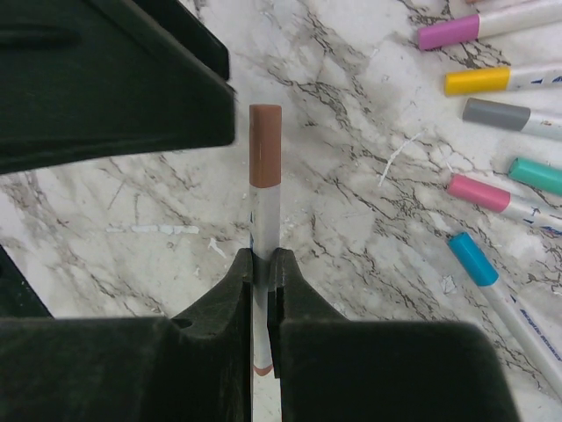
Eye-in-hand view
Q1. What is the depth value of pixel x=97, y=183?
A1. 28.9 cm

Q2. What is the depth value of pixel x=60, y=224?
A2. 30.6 cm

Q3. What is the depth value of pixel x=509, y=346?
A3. 19.7 cm

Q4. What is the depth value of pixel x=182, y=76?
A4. 7.2 cm

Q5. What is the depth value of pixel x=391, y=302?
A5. 21.7 cm

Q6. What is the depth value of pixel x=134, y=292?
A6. 28.4 cm

